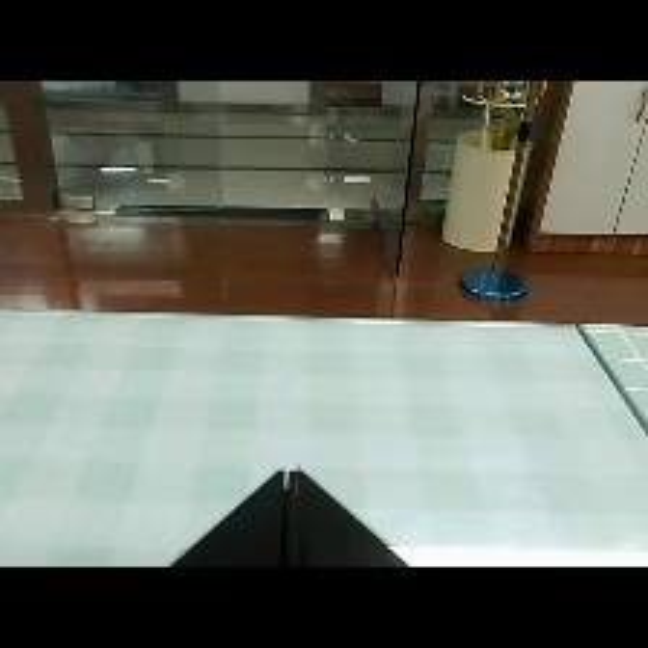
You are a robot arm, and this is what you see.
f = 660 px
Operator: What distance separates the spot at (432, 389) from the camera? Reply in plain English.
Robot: Approximately 21.4 inches.
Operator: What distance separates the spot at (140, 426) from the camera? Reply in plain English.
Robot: Approximately 19.5 inches.
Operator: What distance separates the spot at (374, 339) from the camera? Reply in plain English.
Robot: Approximately 24.1 inches.
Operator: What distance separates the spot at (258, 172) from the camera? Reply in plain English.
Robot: Approximately 104.9 inches.
